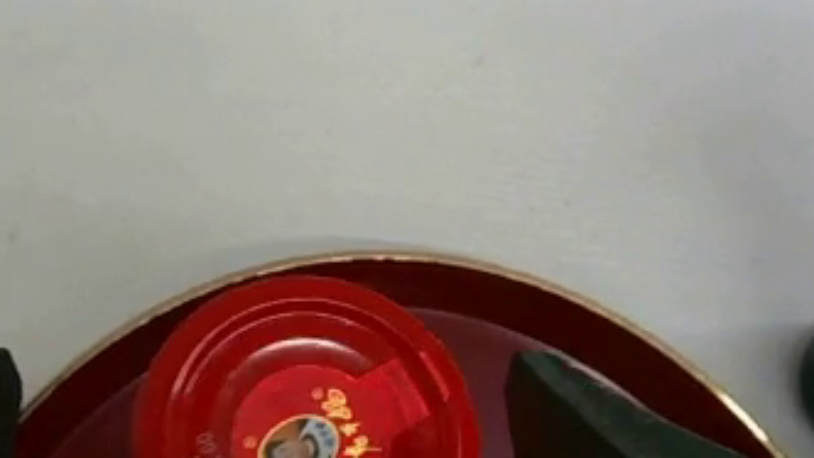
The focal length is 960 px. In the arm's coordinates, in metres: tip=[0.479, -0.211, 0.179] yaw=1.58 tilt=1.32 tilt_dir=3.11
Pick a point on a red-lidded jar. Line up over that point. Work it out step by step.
Red-lidded jar: at (307, 451)
Going straight down, the gripper lands at: (237, 427)
Offset right in the image ~ 0.013 m
Offset up in the image ~ -0.004 m
Image right, in the arm's axes = (cos(yaw), sin(yaw)) = (cos(1.58), sin(1.58)) = (-0.009, 1.000)
Image up, in the arm's axes = (-sin(yaw), cos(yaw)) = (-1.000, -0.009)
Move = offset right * image right + offset up * image up = 0.013 * (-0.009, 1.000) + (-0.004) * (-1.000, -0.009) = (0.004, 0.013) m
New position = tip + move = (0.479, -0.211) + (0.004, 0.013) = (0.483, -0.198) m
Length of the move = sqrt(0.004**2 + 0.013**2) = 0.014 m
Lined up to begin with (within 0.02 m)? 0.014 < 0.02, so yes
